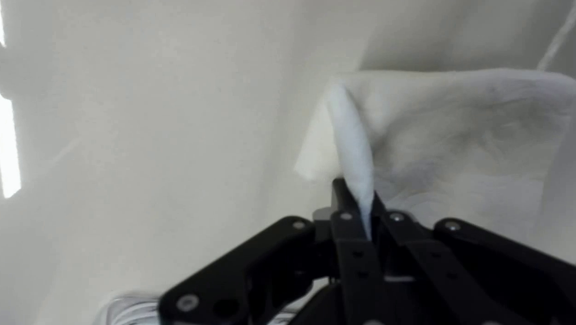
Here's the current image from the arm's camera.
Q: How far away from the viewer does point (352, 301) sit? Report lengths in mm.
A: 76 mm or so.
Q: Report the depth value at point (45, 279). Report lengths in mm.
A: 237 mm from the camera.
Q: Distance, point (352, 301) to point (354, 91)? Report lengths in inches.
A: approx 4.3 in
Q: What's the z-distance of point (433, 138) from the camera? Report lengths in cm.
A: About 17.4 cm from the camera.
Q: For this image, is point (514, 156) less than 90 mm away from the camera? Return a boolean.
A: false
